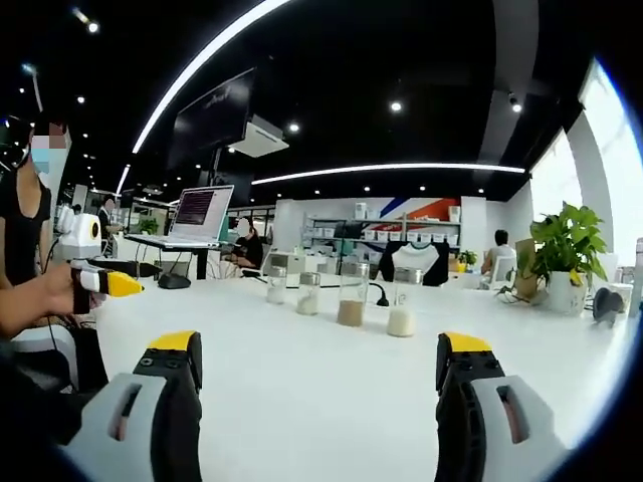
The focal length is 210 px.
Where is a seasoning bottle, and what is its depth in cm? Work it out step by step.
Pixel: (354, 285)
Endpoints: (340, 293), (366, 295)
Size in pixels = √((366 - 340)² + (295 - 293)²) = 26 px
Physical size ≈ 5.0 cm
Depth = focal length · physical size / size in pixels = 210 · 5.0 / 26 = 40.4 cm
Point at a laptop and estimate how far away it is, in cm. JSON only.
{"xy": [202, 208], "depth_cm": 78.9}
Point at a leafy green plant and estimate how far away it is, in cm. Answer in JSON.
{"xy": [467, 256], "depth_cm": 253.5}
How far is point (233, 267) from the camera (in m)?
2.32
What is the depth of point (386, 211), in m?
5.38
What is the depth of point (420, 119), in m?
2.58
